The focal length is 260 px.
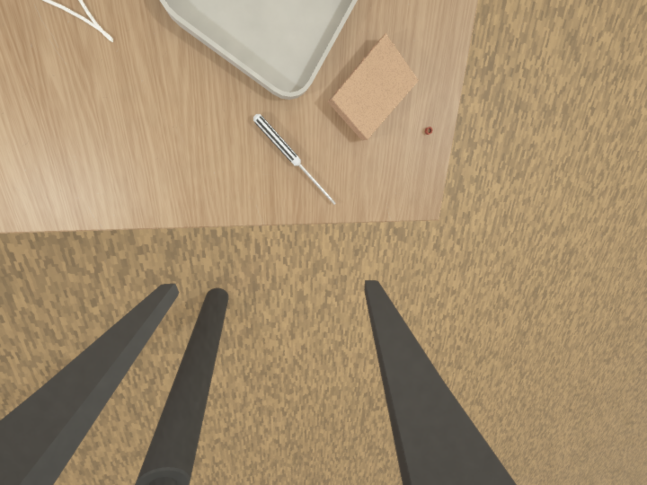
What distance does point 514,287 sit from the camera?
4.777 feet

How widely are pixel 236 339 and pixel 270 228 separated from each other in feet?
1.766

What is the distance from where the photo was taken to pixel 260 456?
4.675 ft

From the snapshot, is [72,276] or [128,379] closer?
[72,276]

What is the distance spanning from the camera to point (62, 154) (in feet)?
0.968

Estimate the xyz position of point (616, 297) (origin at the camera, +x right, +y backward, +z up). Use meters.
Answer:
(1.947, -1.710, -0.367)

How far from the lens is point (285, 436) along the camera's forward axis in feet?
4.653

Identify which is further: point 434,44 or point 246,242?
point 246,242

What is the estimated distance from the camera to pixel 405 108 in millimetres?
367

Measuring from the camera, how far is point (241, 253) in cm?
103.3

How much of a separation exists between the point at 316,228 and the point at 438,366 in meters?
1.159

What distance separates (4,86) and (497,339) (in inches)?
80.38

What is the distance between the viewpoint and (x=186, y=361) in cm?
68.7

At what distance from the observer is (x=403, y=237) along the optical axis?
3.879 ft

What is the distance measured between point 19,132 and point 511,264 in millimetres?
1764

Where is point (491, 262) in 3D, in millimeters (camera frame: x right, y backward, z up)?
(881, -1354, -106)

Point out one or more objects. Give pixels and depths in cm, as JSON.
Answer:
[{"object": "screwdriver", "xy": [284, 148], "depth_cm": 33.6}, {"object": "box", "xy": [374, 89], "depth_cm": 32.9}]
